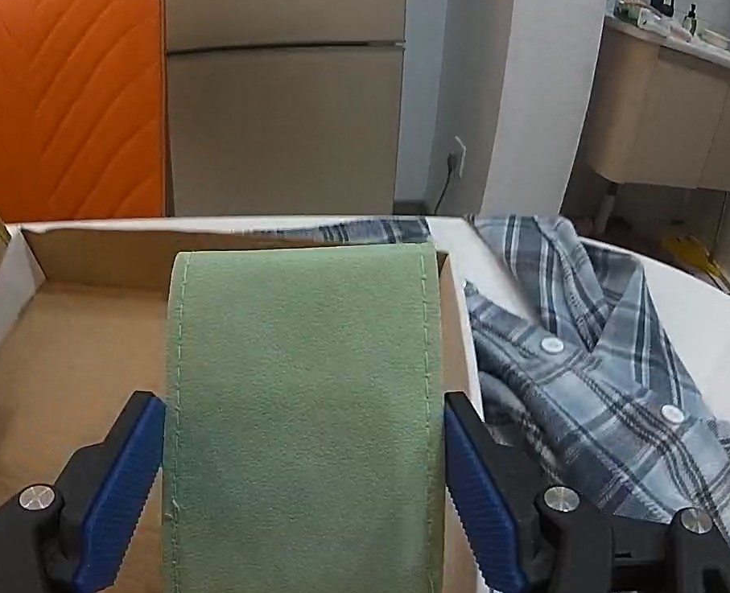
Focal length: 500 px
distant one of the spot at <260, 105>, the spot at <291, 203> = the spot at <291, 203>
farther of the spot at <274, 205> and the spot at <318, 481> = the spot at <274, 205>
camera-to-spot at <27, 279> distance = 23.2 centimetres
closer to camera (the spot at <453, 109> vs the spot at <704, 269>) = the spot at <453, 109>
